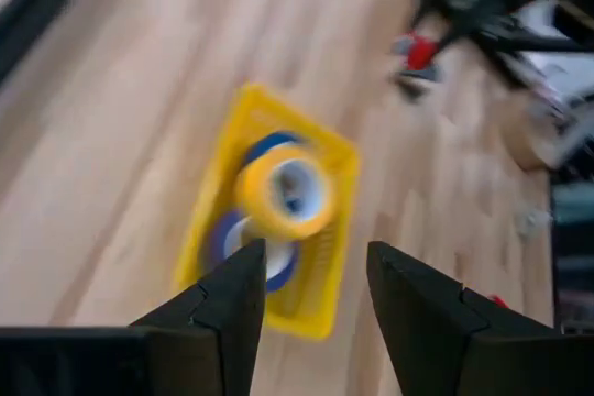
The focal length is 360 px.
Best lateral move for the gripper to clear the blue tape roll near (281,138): right.
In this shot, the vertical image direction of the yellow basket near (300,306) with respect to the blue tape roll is down.
